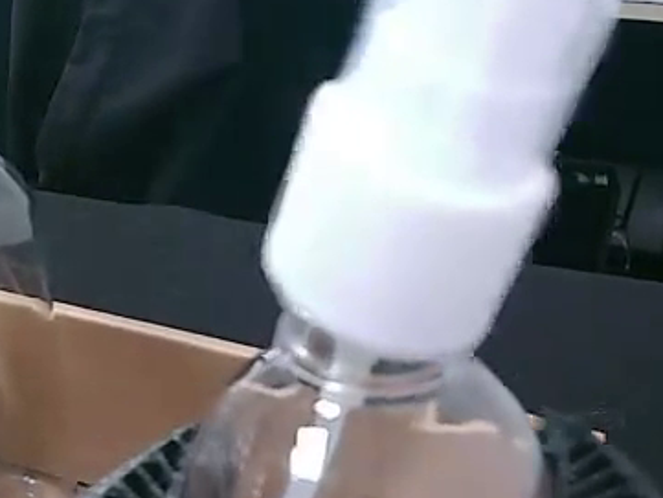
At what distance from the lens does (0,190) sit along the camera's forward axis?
164 millimetres

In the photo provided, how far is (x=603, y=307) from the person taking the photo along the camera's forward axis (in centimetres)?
27.9

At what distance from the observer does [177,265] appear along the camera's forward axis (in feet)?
1.012

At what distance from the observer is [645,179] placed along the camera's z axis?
1703mm

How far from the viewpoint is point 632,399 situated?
236 mm

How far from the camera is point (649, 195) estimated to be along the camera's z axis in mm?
1715

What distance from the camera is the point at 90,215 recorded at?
1.148 feet

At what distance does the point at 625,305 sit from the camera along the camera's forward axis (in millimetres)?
280

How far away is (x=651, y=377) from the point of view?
0.804 ft
